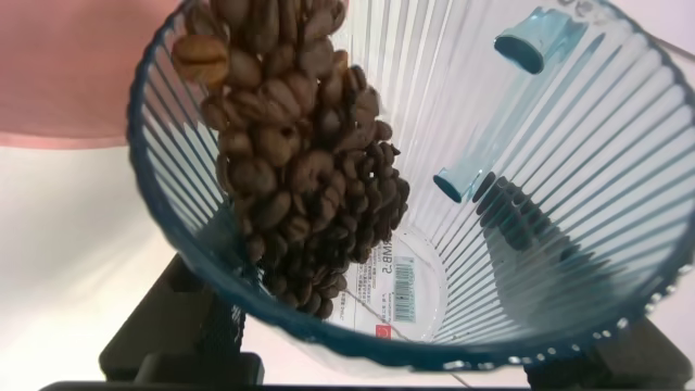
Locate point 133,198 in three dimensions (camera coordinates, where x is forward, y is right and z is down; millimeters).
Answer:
(218, -132, -1)

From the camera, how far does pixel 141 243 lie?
0.810 feet

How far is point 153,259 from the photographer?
10.30 inches

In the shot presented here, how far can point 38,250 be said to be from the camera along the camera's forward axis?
18.6 centimetres

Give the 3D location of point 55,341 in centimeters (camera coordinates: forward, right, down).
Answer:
(23.8, -19.8, 9.7)

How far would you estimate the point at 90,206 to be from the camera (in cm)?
19.5

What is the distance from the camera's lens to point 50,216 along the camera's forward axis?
178mm

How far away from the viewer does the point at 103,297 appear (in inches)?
9.71

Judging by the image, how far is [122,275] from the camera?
0.247 metres

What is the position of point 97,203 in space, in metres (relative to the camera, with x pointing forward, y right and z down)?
(0.197, -0.140, 0.002)

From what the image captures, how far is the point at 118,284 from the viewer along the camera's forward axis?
250 mm

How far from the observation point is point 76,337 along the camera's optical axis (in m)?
0.249
